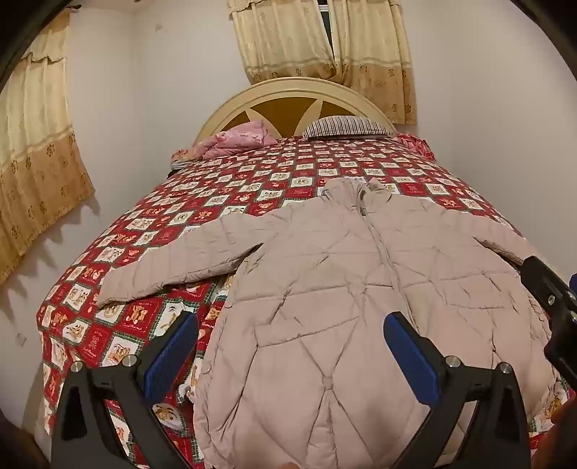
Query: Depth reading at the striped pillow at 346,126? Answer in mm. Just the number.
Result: 1334
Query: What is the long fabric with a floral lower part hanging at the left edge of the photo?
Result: A curtain
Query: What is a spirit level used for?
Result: A spirit level is used to check whether a surface is perfectly horizontal or vertical.
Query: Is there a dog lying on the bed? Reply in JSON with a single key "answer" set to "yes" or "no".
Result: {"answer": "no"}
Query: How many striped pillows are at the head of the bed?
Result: There is one striped pillow at the head of the bed.
